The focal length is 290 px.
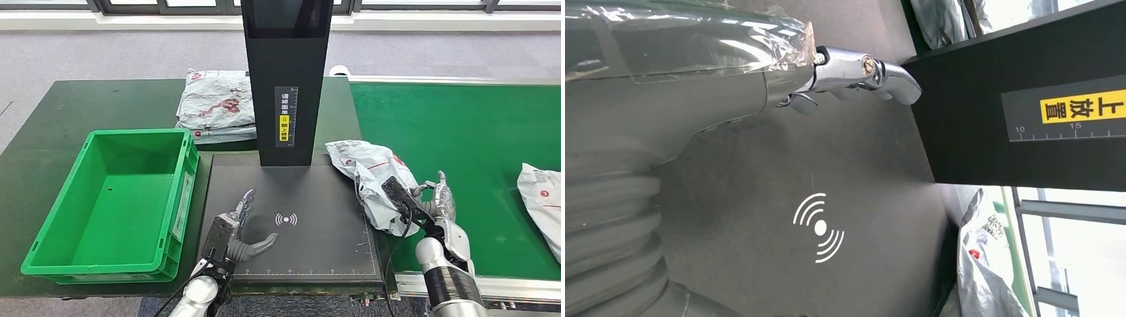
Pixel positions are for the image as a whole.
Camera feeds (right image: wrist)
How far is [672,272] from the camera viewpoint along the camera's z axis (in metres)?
0.12

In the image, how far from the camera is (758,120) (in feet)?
0.51
